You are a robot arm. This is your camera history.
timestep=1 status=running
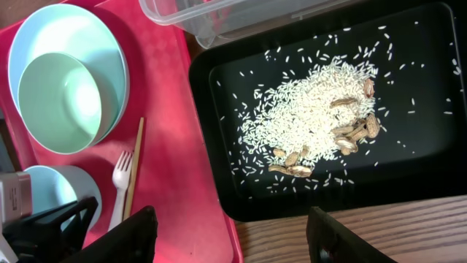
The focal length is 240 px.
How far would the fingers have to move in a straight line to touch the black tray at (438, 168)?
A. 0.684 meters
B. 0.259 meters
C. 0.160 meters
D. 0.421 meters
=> B. 0.259 meters
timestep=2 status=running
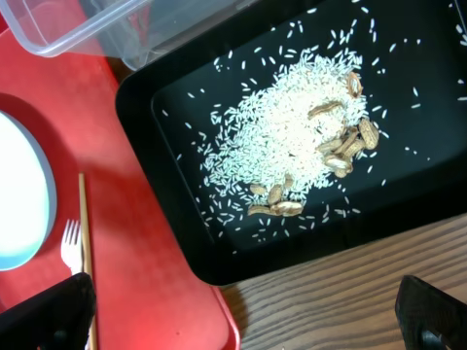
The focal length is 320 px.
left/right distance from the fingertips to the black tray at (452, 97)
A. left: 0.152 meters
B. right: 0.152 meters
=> B. right: 0.152 meters
